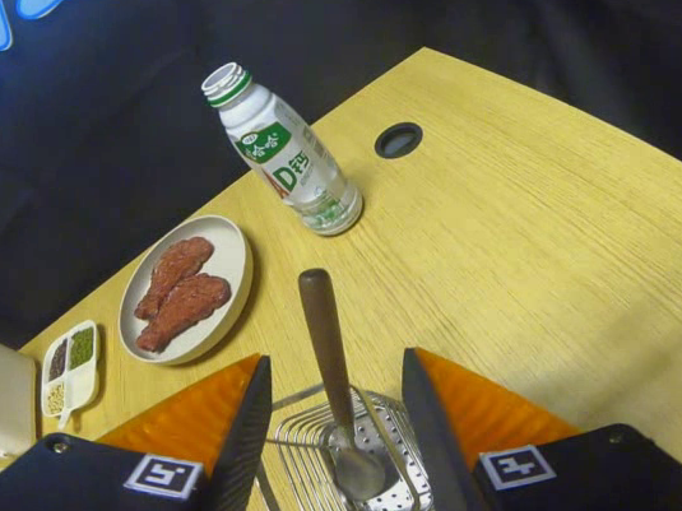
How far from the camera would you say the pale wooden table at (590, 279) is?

0.241 metres

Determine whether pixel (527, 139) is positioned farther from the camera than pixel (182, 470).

yep

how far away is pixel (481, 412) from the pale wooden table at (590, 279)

0.188 metres

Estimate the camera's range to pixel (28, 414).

0.444 metres

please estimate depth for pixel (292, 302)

0.369 metres

